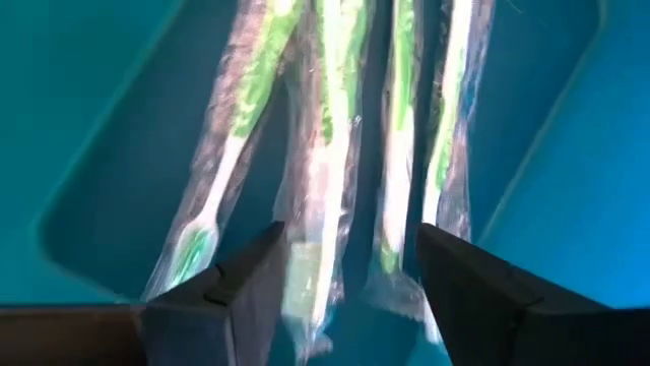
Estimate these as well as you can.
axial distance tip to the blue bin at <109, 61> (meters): 0.037
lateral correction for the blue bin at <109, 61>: left
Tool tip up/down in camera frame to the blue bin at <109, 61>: up
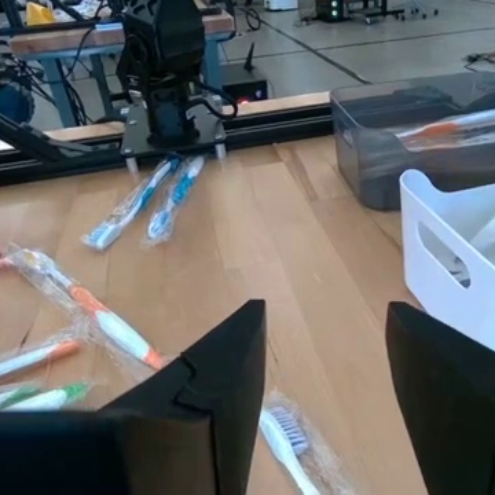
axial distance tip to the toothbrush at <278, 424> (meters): 0.092
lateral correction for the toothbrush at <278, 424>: left
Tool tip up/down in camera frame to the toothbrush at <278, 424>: down
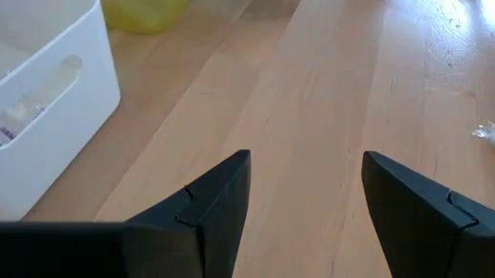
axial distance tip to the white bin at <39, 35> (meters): 0.128
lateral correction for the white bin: left
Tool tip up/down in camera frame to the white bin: up
